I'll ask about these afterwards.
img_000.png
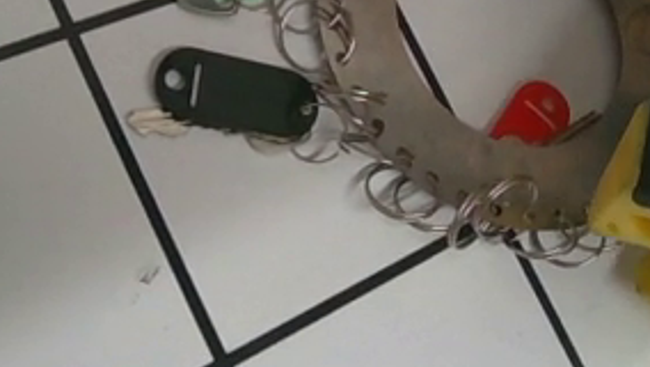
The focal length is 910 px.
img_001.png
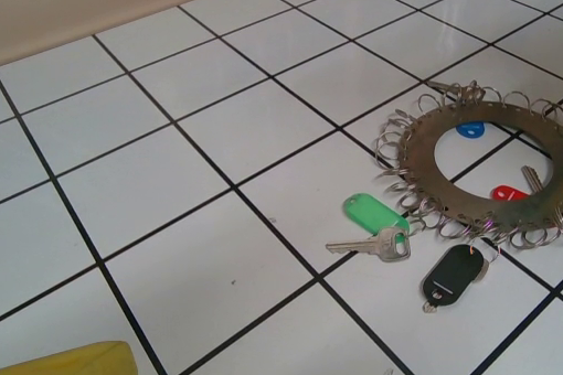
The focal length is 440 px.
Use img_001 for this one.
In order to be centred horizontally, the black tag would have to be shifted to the left.
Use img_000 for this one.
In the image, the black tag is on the left.
